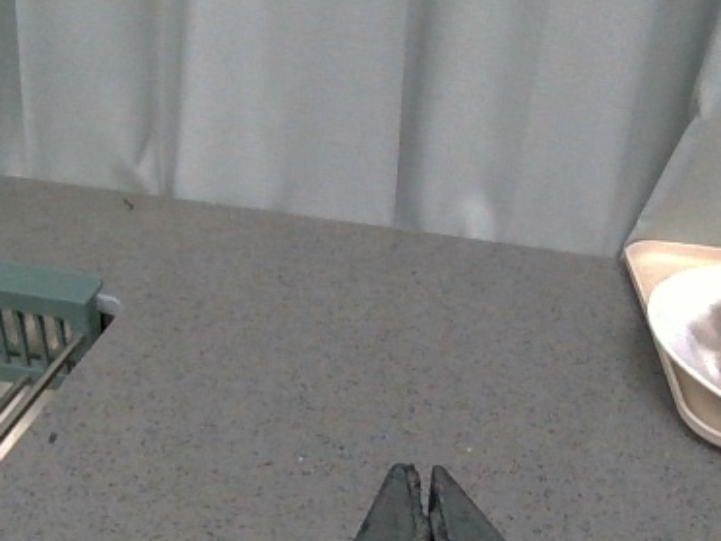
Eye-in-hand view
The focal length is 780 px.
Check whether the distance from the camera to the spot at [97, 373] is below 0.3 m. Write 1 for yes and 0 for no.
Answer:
0
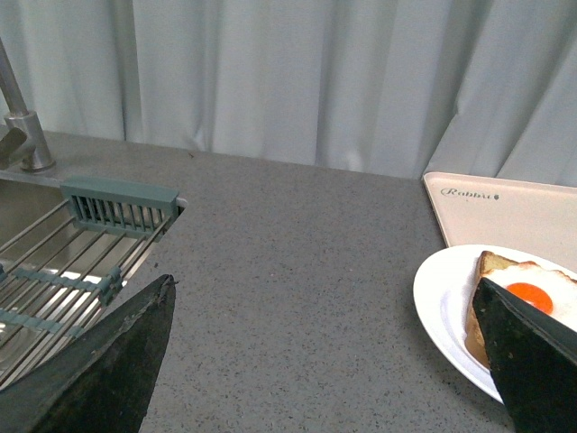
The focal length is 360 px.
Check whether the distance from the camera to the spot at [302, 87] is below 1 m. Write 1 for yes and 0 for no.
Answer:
1
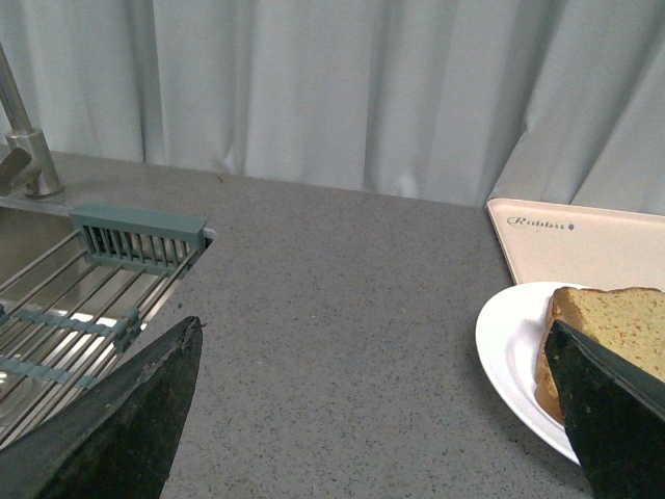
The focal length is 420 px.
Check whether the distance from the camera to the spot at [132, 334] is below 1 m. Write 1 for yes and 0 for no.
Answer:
1
